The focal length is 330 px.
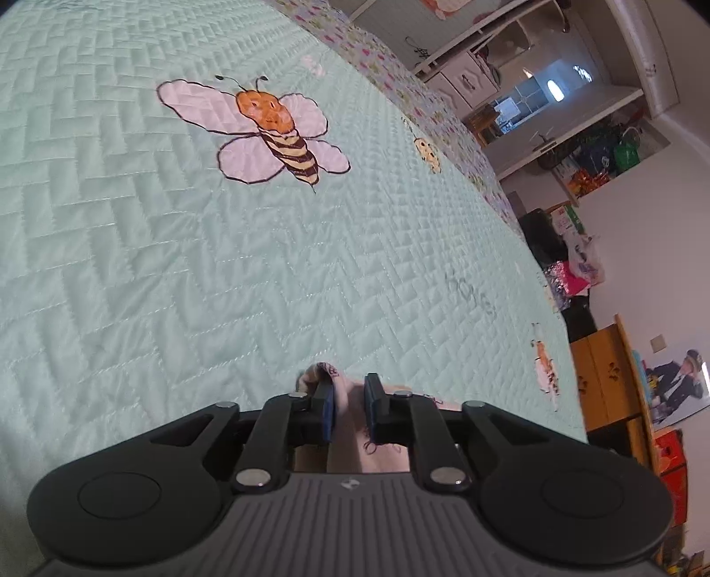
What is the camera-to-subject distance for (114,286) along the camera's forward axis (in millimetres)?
106

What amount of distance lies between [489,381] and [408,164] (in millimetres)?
297

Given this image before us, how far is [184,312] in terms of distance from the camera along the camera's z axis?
126 millimetres

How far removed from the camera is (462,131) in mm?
1083

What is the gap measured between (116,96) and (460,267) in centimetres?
38.3

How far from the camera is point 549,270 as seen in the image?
1.530 meters

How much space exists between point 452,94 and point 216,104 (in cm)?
212.9

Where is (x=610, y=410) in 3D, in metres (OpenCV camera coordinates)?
(1.023, 0.430, 0.938)

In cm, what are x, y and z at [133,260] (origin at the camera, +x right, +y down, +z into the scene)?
(-9.0, -1.7, 11.6)

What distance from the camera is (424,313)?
26.9 centimetres

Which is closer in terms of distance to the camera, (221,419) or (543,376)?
(221,419)

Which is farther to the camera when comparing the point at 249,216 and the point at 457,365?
the point at 457,365

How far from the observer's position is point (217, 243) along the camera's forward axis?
0.153 meters

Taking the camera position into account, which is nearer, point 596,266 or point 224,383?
point 224,383

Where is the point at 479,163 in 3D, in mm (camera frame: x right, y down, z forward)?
(451, -472, 1008)

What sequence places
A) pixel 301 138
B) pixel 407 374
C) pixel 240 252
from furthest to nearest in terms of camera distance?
pixel 301 138
pixel 407 374
pixel 240 252

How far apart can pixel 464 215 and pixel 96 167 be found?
1.677ft

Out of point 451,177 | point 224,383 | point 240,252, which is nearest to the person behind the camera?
point 224,383

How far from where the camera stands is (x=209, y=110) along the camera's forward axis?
187mm

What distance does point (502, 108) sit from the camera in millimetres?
3472

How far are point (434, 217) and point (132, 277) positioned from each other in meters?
0.359

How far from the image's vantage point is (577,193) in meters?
1.978

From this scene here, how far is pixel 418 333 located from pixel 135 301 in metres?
0.197
